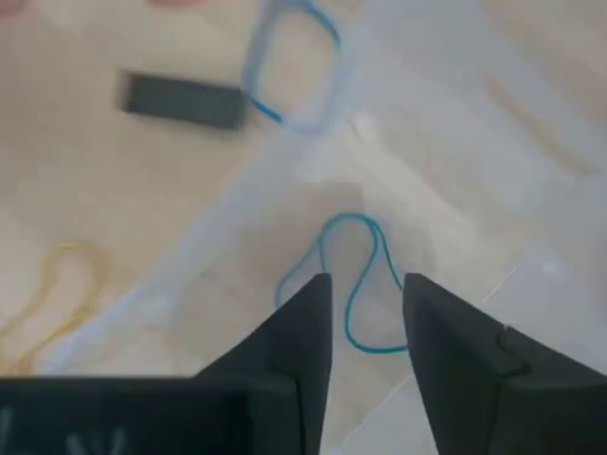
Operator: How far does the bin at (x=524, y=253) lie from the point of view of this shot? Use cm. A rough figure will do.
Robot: Approx. 21 centimeters.
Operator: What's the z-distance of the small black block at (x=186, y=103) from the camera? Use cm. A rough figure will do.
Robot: Approx. 21 centimeters.
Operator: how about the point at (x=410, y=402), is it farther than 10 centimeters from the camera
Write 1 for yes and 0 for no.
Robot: 1
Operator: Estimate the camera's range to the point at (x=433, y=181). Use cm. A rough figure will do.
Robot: Approx. 21 centimeters.
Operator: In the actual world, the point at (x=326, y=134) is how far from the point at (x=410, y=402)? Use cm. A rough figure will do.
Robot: Approx. 15 centimeters.
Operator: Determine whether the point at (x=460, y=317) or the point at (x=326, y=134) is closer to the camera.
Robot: The point at (x=460, y=317).
